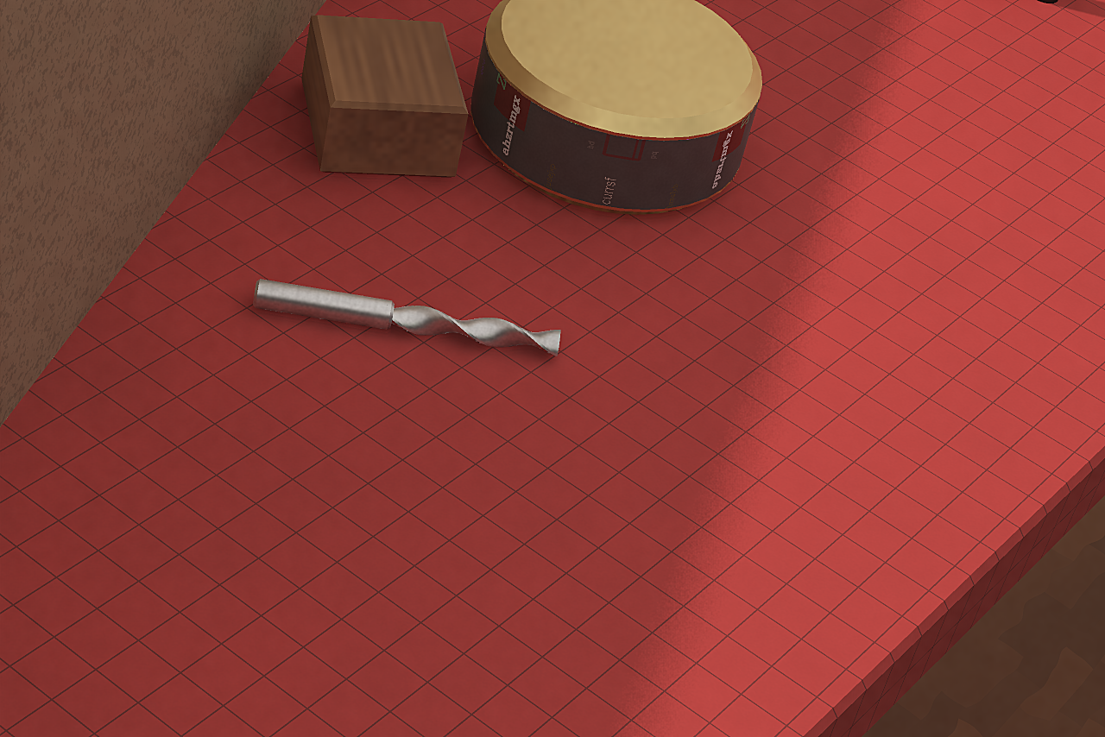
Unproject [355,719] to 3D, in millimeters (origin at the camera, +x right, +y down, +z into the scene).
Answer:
(-45, 80, 570)

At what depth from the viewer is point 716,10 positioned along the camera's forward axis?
0.841m

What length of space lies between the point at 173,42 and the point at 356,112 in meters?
0.074

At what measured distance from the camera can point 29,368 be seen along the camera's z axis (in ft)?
2.061

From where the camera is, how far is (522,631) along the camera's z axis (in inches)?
23.66

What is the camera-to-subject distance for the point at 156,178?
681mm

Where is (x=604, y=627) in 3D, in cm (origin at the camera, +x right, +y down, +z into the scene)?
(1.3, 6.3, 60.7)

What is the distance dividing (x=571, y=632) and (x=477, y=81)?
0.694 ft

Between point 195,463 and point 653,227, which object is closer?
point 195,463

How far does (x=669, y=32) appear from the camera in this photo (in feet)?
2.484

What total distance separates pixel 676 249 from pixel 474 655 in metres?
0.183

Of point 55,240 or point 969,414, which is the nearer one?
point 55,240

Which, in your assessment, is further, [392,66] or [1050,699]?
[1050,699]

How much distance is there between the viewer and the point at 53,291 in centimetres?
62.6

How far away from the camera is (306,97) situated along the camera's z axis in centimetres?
75.2

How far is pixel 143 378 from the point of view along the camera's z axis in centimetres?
64.5

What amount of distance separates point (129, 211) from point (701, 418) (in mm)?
163
